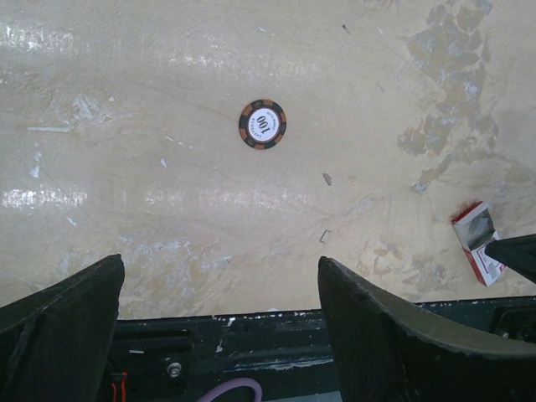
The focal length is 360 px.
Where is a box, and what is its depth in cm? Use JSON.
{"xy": [475, 229], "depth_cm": 40.7}
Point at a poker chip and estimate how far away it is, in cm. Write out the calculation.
Position in the image: (262, 119)
Opposite edges: (262, 100), (262, 149)
Span in pixels = 149 - 100 = 49 px
Real span ~ 3.9 cm
Distance = focal length * real span / span in pixels = 360 * 3.9 / 49 = 28.7 cm
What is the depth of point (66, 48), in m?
0.234
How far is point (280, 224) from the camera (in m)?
0.330
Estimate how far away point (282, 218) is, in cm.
32.8
